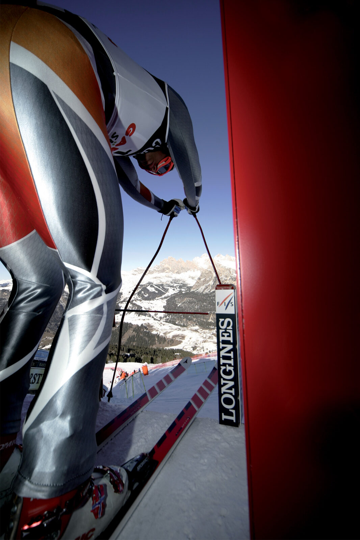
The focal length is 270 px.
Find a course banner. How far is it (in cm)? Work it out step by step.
Pixel: (227, 355)
Endpoints: (225, 285), (230, 425)
Size in the image = sqrt((230 - 225)^2 + (425 - 285)^2) = 140 px
Actual size: about 63.9 cm
Depth = focal length * actual size / size in the image = 270 * 63.9 / 140 = 123.2 cm
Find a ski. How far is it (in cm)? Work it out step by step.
Pixel: (139, 405)
Endpoints: (96, 442), (190, 358)
Size in the image = sqrt((190 - 96)^2 + (442 - 358)^2) = 126 px
Actual size: about 64.0 cm
Depth = focal length * actual size / size in the image = 270 * 64.0 / 126 = 137.1 cm
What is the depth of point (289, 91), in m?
0.543
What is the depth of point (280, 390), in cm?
51.2
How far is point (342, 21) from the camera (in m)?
0.525
